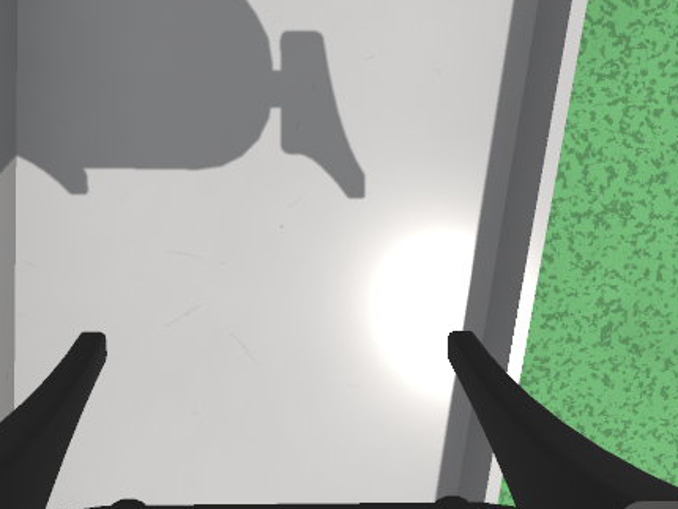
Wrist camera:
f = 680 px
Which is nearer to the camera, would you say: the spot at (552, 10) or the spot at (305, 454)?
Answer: The spot at (552, 10)
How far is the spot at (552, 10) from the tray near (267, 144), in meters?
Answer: ~0.088 m
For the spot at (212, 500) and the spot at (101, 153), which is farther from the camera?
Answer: The spot at (212, 500)
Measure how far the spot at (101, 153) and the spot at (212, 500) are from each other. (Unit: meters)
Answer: ~0.123 m
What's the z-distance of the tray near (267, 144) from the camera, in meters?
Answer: ~0.204 m
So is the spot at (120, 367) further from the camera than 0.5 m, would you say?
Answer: No
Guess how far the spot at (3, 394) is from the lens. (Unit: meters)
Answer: ~0.210 m
